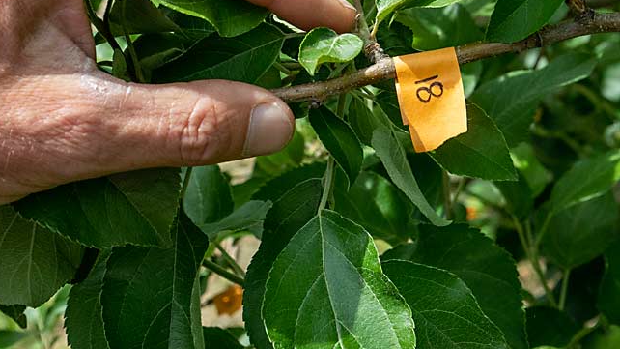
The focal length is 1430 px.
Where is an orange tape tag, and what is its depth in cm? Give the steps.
Location: (431, 97)
Edge pixels: (426, 52), (436, 147)
Span in pixels = sqrt((436 - 426)^2 + (147 - 52)^2) = 96 px
Physical span ≈ 3.6 cm
Distance from the camera = focal length * physical span / span in pixels = 1430 * 3.6 / 96 = 53.6 cm
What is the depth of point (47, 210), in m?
0.541
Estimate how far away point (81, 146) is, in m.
0.518
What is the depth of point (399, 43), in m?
0.597
